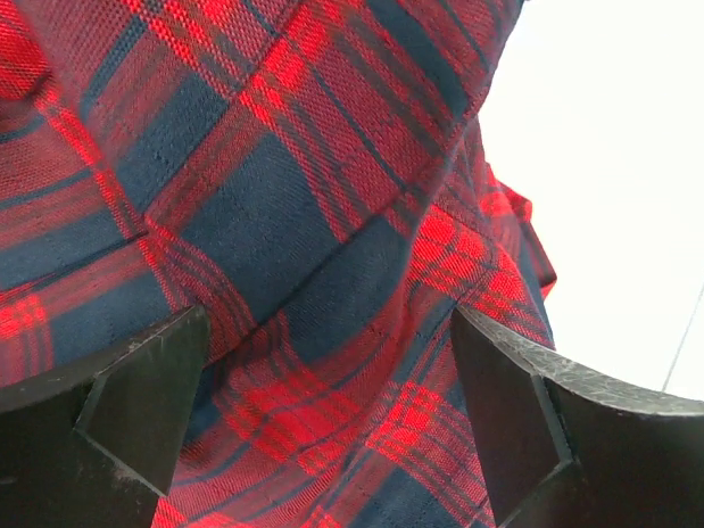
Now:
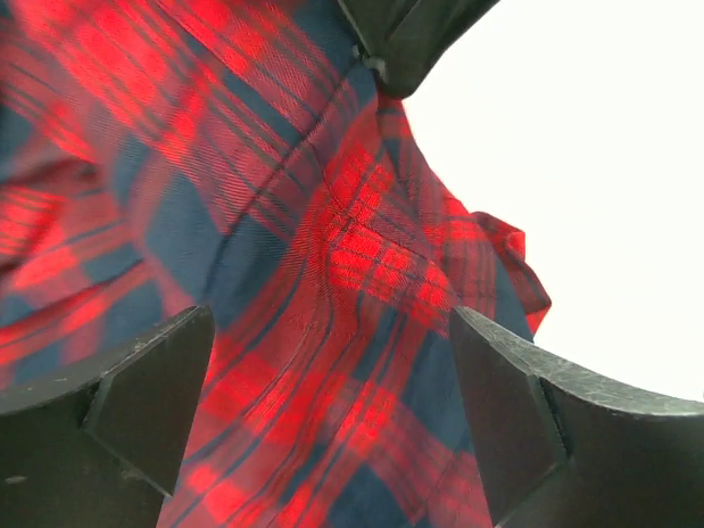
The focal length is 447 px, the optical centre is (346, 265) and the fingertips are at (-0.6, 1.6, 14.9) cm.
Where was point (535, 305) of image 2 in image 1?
[543, 280]
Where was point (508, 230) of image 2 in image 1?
[519, 200]
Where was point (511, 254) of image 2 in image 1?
[525, 225]
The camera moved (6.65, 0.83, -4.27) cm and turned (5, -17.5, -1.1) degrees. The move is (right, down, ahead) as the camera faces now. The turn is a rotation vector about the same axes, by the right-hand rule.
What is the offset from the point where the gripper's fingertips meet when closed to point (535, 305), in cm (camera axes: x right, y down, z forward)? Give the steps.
In image 1: (543, 280)
Lens distortion: small
Without the rotation = (543, 280) rotated by (-5, 17.5, 1.1) degrees = (740, 333)
Disparity in x = 740 - 535 = 205 px
Pixels from centre = 740 - 346 = 394 px
Depth = (focal length · move right - pixels from centre · move ahead) / disparity = (447 · 6.65 - 394 · (-4.27)) / 205 = (2972.55 - (-1682.38)) / 205 = 4654.93 / 205 = 22.7 cm
Right of the camera = (x - centre x) · depth / focal length = (535 - 346) · 22.7 / 447 = 9.6 cm
Down from the camera = (y - centre y) · depth / focal length = (305 - 265) · 22.7 / 447 = 2.0 cm
From the fingertips = (right, down, depth) - fingertips = (9.6, 2.0, 22.7) - (-0.6, 1.6, 14.9) = (10.2, 0.4, 7.8) cm
Between the fingers? no
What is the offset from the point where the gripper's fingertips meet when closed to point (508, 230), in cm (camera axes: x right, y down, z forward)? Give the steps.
In image 1: (519, 200)
Lens distortion: small
Without the rotation = (519, 200) rotated by (-5, 17.5, 1.1) degrees = (702, 236)
Disparity in x = 702 - 508 = 194 px
Pixels from centre = 702 - 346 = 356 px
Depth = (focal length · move right - pixels from centre · move ahead) / disparity = (447 · 6.65 - 356 · (-4.27)) / 194 = (2972.55 - (-1520.12)) / 194 = 4492.67 / 194 = 23.2 cm
Right of the camera = (x - centre x) · depth / focal length = (508 - 346) · 23.2 / 447 = 8.4 cm
Down from the camera = (y - centre y) · depth / focal length = (230 - 265) · 23.2 / 447 = -1.8 cm
From the fingertips = (right, down, depth) - fingertips = (8.4, -1.8, 23.2) - (-0.6, 1.6, 14.9) = (9.0, -3.4, 8.3) cm
Between the fingers? no
